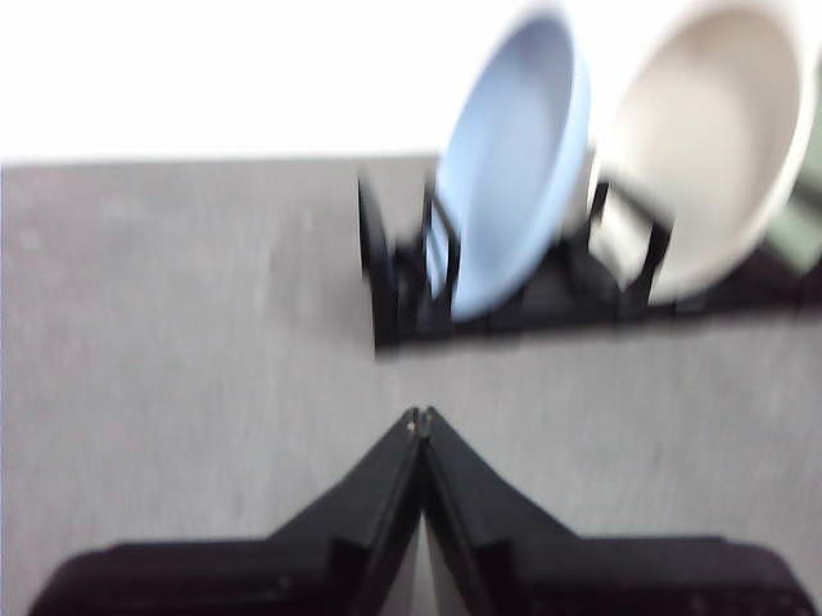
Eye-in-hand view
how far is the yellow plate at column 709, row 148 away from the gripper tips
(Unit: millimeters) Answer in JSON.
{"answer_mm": 392}

